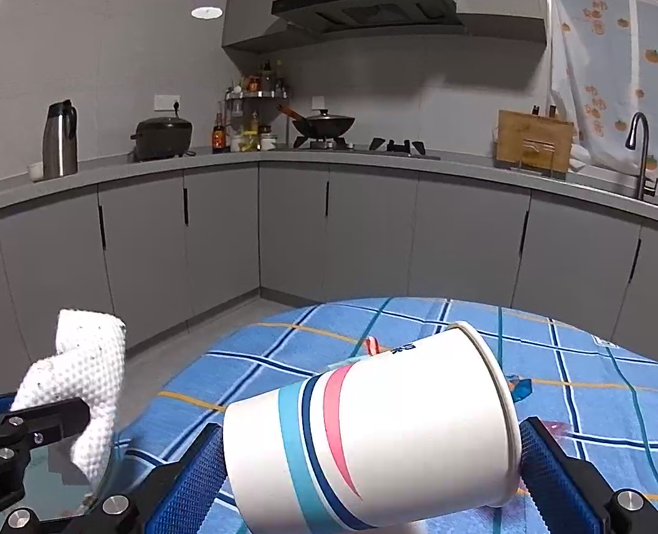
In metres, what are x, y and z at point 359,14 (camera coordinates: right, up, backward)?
(0.118, 1.331, -1.693)

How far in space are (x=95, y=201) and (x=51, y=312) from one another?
40.3cm

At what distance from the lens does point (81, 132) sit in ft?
4.89

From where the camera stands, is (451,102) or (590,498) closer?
(590,498)

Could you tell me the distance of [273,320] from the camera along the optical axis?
45.9 cm

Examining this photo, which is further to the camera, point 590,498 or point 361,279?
point 361,279

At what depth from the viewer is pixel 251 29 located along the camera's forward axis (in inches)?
74.82

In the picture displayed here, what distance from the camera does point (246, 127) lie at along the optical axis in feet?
7.47

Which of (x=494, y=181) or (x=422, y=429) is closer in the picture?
(x=422, y=429)

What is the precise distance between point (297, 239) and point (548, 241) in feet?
3.59

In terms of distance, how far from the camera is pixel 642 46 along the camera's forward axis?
1209 mm

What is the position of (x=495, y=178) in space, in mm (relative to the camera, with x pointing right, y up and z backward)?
(577, 327, -1248)

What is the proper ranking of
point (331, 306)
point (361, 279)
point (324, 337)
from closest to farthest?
point (324, 337) < point (331, 306) < point (361, 279)

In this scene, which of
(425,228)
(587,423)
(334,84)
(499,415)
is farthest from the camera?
(334,84)

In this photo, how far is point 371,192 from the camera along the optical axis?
154.0 centimetres

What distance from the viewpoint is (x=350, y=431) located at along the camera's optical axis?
0.10 meters

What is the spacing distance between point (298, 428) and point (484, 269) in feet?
4.56

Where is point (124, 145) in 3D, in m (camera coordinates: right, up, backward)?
(-1.058, 0.651, -1.719)

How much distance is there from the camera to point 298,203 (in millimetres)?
1754

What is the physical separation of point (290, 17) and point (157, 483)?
84.58 inches

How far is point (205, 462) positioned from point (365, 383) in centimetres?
5.2

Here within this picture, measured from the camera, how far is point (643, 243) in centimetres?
99.9

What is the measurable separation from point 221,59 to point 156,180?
3.905 ft
